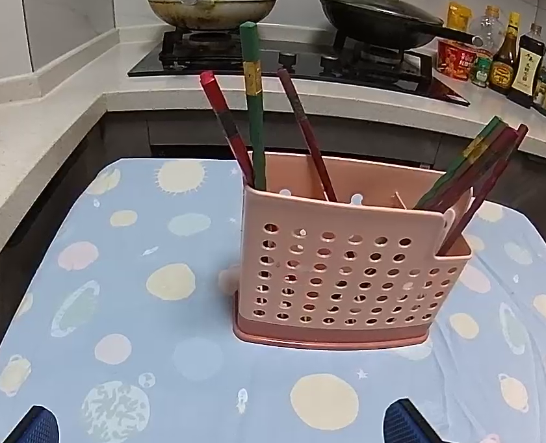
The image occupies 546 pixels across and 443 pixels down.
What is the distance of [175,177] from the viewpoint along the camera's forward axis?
0.512m

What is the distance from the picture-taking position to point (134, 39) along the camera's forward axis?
3.693 ft

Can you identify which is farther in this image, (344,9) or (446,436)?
(344,9)

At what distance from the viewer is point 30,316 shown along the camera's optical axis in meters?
0.312

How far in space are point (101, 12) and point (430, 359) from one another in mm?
1161

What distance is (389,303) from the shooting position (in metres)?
0.304

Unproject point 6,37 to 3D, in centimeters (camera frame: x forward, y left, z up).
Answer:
(58.1, 48.0, 38.0)

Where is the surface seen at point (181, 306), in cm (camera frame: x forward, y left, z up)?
(34.4, 8.2, -7.5)

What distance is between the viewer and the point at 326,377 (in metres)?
0.303

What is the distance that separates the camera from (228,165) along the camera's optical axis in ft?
1.734

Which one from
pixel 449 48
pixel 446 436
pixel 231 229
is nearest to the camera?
pixel 446 436

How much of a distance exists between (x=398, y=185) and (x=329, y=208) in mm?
97

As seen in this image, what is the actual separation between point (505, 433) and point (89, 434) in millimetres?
340

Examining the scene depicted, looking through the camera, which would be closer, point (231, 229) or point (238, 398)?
point (238, 398)

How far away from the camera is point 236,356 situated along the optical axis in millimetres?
309

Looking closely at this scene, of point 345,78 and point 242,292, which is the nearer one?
point 242,292

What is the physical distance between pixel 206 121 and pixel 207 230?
0.366m

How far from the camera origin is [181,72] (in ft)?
2.539

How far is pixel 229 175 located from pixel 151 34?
2.869 ft

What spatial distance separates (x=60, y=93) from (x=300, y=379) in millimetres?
691

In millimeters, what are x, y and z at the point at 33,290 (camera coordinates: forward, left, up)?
(339, 235, -62)

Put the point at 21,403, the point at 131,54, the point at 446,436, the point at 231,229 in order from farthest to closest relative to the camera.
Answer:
the point at 131,54, the point at 231,229, the point at 446,436, the point at 21,403

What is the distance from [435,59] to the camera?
115.1cm
